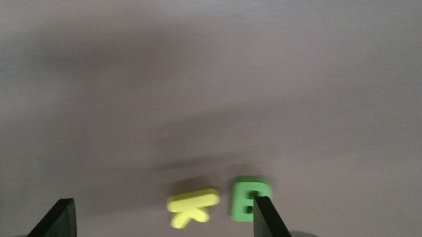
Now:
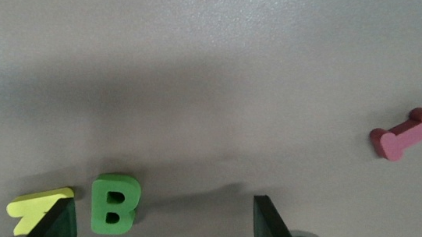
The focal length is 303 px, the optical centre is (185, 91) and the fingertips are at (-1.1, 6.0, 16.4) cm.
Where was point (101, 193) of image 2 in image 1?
[242, 191]
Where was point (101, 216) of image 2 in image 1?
[240, 208]
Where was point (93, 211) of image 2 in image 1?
[235, 205]
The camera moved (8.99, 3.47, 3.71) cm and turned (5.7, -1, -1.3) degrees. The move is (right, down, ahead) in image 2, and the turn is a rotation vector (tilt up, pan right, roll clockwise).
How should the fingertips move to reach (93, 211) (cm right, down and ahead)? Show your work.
In image 1: (235, 205)
Lens distortion: small
With the camera's turn undone = (235, 205) rotated by (-5.7, 1, 1.3) degrees = (240, 243)
Parallax in x = 240 - 93 = 147 px
Pixels from centre = 240 - 185 = 55 px
Depth = (focal length * move right - pixels from centre * move ahead) / parallax = (303 * 8.99 - 55 * 3.71) / 147 = (2723.97 - 204.05) / 147 = 2519.92 / 147 = 17.1 cm
Right of the camera = (x - centre x) * depth / focal length = (93 - 185) * 17.1 / 303 = -5.2 cm
Down from the camera = (y - centre y) * depth / focal length = (211 - 91) * 17.1 / 303 = 6.8 cm
Offset = (right, down, depth) - fingertips = (-5.2, 6.8, 17.1) - (-1.1, 6.0, 16.4) = (-4.1, 0.8, 0.7) cm
Between the fingers? maybe
